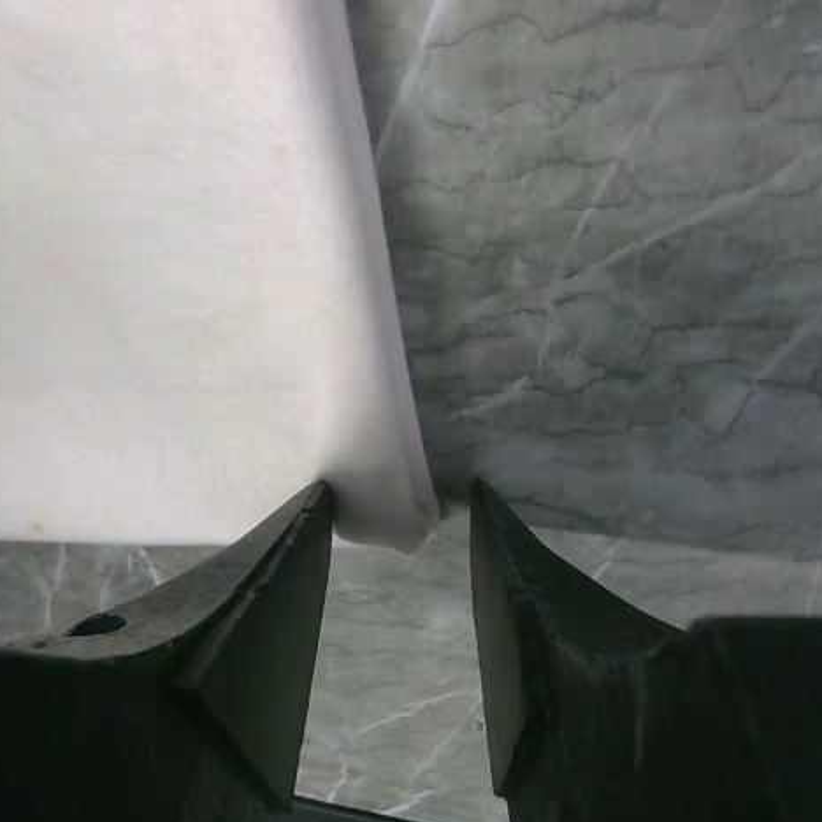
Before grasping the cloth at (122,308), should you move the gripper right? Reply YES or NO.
NO.

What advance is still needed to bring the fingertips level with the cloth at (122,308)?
About 1.7 cm, forward only.

